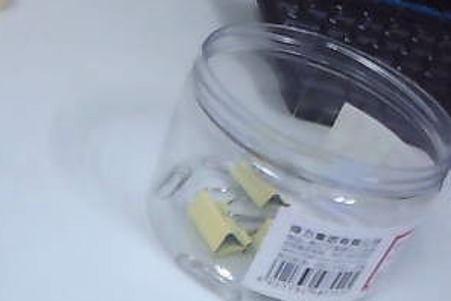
the yellow clip at column 223, row 234 ↔ the jar at column 307, row 155 distance: 4 cm
the yellow clip at column 223, row 234 distance to camera: 24 cm
gripper opening for the jar at column 307, row 155: 10 cm
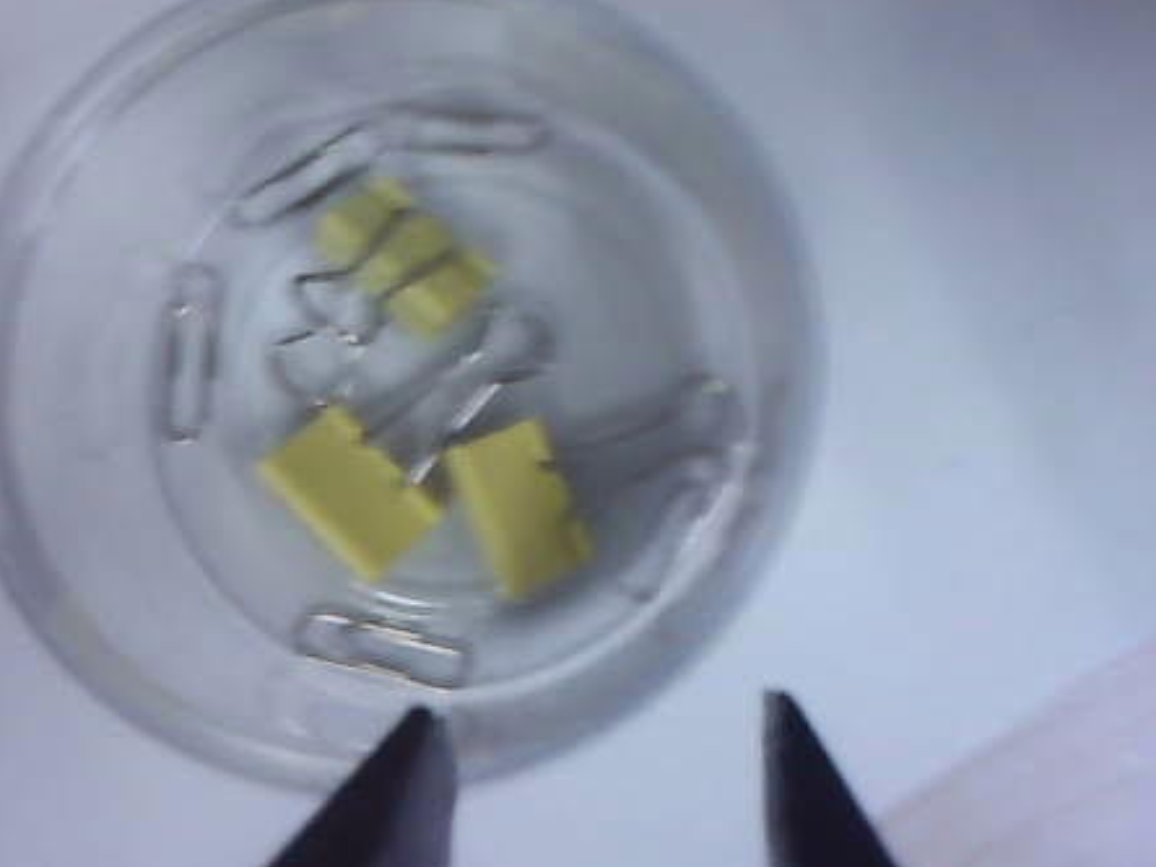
the yellow clip at column 513, row 494 distance to camera: 19 cm
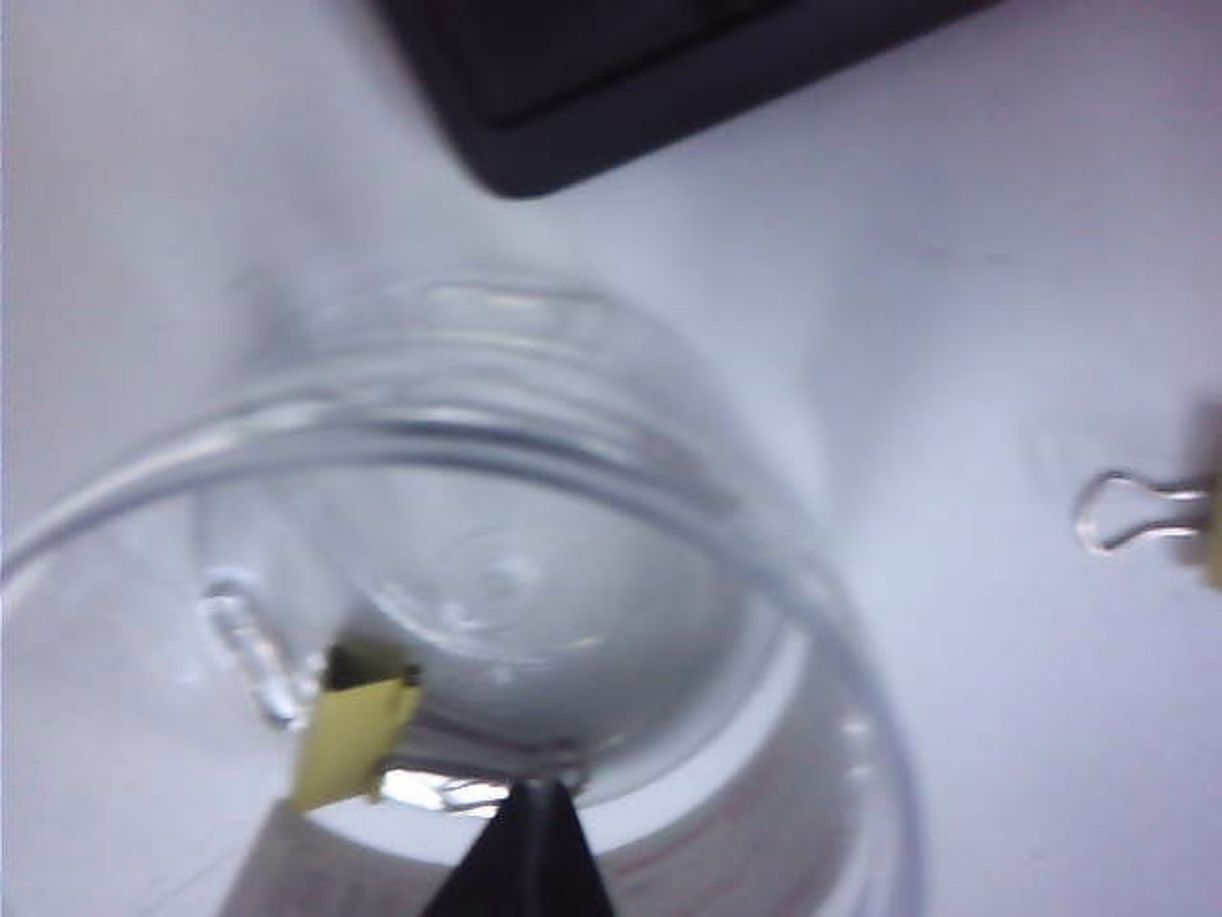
the yellow clip at column 367, row 702 distance to camera: 13 cm
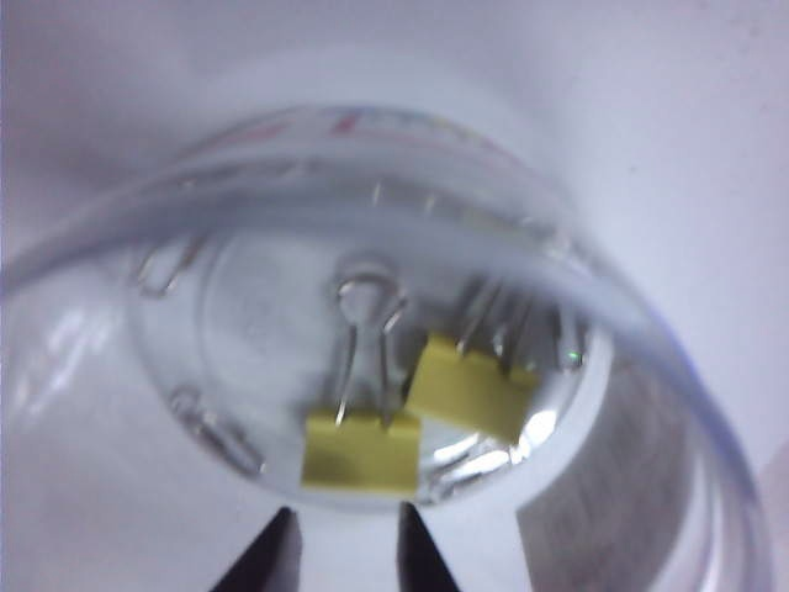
the yellow clip at column 459, row 389 distance to camera: 11 cm
